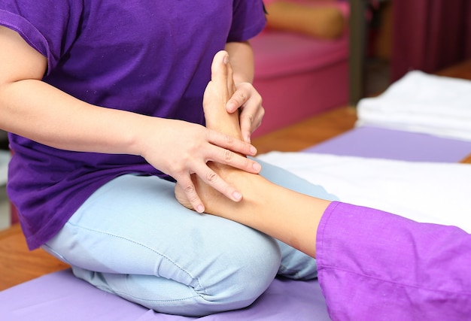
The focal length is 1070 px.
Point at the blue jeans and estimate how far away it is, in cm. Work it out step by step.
Pixel: (174, 249)
Opposite edges: (47, 242), (314, 262)
Apparent span = sqrt((314 - 47)**2 + (262 - 242)**2) = 268 px
True span ~ 40.0 cm
Distance from the camera = focal length * true span / apparent span = 1070 * 40.0 / 268 = 159.7 cm
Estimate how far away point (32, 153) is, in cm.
166.6
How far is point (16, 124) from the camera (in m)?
1.537
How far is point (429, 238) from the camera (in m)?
1.449
